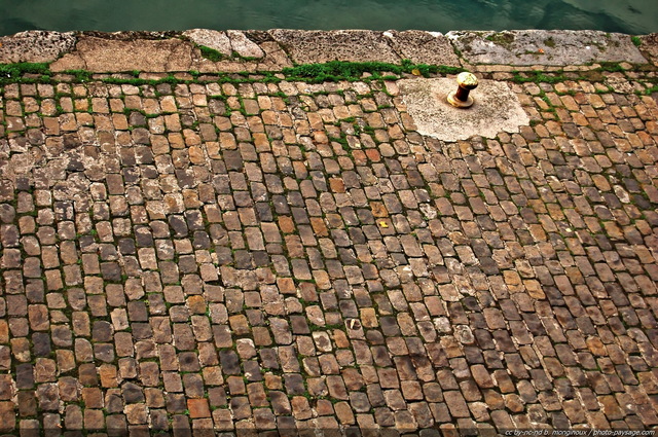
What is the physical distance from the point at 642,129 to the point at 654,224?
145 cm

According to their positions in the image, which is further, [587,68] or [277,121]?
[587,68]

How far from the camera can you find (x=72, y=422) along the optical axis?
5184 mm

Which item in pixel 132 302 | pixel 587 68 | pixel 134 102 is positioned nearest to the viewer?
pixel 132 302

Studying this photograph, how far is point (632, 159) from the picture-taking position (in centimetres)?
793

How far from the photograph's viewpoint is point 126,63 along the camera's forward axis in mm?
7781

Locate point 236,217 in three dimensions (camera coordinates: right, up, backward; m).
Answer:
(-0.83, 0.01, -6.66)

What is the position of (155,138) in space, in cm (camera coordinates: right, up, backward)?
(-167, 77, -713)

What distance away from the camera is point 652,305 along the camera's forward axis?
6.66m

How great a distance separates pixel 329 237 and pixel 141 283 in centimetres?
171

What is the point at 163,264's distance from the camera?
6195 millimetres

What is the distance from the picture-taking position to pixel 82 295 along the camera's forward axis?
231 inches

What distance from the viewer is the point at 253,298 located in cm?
611

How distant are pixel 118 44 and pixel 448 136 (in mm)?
3679

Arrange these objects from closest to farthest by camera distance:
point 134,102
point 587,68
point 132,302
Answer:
point 132,302 < point 134,102 < point 587,68

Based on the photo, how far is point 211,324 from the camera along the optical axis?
5.91 metres

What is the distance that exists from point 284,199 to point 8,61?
10.6 feet

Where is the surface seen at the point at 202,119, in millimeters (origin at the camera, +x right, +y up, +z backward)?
(-1271, 988, -7398)

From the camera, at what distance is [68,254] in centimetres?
610

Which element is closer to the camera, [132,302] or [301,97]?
[132,302]

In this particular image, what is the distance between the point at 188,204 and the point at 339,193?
1425mm

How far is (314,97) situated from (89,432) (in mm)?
4188
